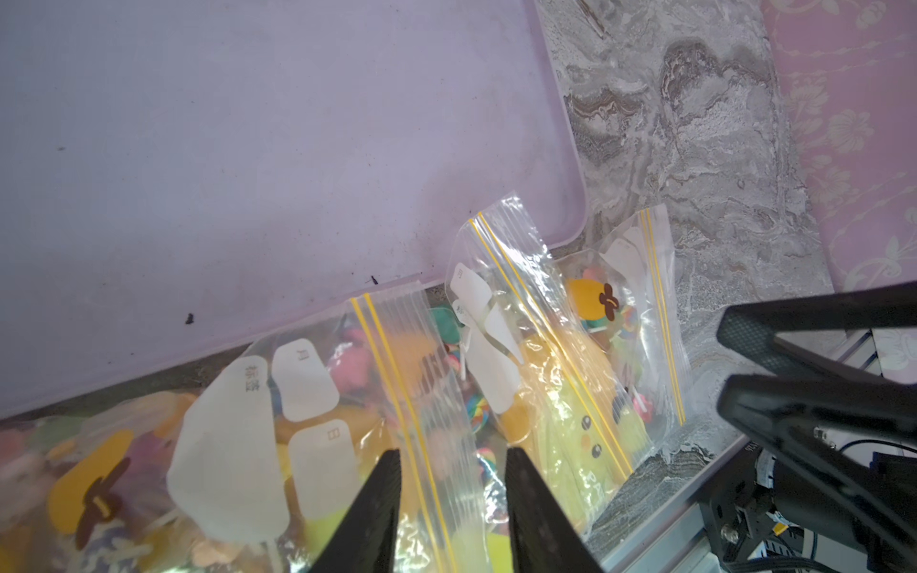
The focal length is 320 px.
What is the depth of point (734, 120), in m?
0.364
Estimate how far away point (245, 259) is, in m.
0.166
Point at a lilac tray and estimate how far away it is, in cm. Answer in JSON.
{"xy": [250, 156], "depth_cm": 17.0}
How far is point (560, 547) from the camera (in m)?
0.061
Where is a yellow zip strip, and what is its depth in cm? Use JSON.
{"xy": [412, 460], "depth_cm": 12.2}
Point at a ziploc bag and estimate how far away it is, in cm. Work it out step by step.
Location: (546, 376)
Endpoints: (461, 229), (610, 497)
Size in pixels = sqrt((610 - 461)^2 + (497 - 229)^2) = 307 px
True size ≈ 17.1 cm
Distance from the camera = focal length * true size / size in pixels = 320 * 17.1 / 307 = 17.8 cm
